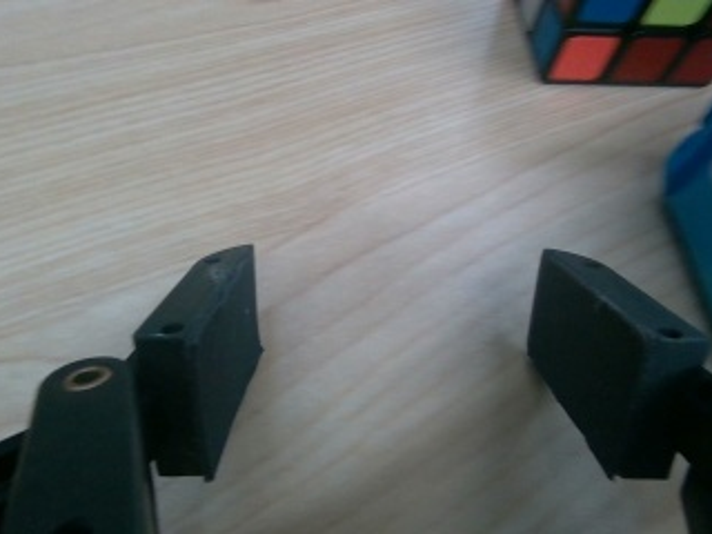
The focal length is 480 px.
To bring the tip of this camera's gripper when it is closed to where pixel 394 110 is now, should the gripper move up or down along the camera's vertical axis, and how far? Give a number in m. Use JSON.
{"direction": "up", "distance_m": 0.052}

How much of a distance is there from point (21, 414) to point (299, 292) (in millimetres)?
61

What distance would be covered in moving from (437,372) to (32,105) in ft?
0.434

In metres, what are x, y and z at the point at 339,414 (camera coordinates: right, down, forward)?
(-0.003, 0.030, 0.099)

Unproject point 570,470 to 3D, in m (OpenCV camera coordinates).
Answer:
(0.043, 0.041, 0.096)

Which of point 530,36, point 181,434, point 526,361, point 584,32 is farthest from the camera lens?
point 530,36

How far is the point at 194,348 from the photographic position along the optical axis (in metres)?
0.064

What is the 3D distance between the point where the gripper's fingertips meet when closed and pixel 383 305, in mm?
4

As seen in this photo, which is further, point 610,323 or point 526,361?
point 526,361

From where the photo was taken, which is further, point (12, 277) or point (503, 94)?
point (503, 94)

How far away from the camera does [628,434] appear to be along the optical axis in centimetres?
6.9

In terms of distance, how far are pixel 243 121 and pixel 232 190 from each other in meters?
0.024

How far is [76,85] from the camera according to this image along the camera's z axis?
139 mm

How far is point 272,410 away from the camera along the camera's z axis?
0.098 metres

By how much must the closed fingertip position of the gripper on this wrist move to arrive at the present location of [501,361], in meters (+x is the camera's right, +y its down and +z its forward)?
(0.023, 0.014, -0.007)

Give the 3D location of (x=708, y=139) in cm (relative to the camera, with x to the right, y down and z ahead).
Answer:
(8.1, -2.9, 11.0)

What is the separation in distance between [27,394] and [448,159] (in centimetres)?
11.4

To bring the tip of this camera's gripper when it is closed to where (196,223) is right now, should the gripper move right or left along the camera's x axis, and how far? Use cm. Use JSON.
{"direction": "left", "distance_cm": 4.8}

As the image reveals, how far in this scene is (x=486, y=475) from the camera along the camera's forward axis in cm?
9.5

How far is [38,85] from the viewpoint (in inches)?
5.43

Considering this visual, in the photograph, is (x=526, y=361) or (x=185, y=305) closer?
(x=185, y=305)

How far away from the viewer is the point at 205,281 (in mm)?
78

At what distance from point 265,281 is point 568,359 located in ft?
0.215

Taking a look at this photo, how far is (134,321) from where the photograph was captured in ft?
0.346

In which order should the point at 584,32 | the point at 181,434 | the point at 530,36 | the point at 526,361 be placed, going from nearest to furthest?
1. the point at 181,434
2. the point at 526,361
3. the point at 584,32
4. the point at 530,36

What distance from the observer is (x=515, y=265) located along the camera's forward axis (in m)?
0.118

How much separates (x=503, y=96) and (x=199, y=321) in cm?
11.8
